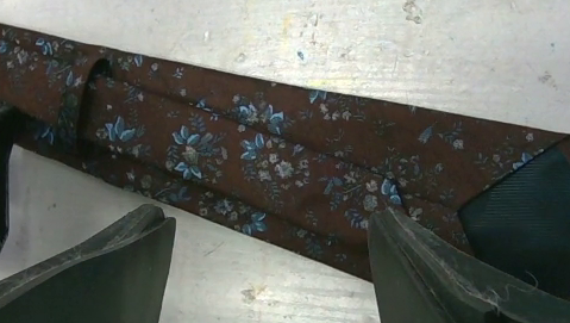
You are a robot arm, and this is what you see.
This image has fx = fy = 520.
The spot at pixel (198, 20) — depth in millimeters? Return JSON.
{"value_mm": 249}

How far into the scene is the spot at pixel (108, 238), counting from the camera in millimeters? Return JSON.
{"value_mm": 111}

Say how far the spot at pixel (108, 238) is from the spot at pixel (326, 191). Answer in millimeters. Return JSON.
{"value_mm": 115}

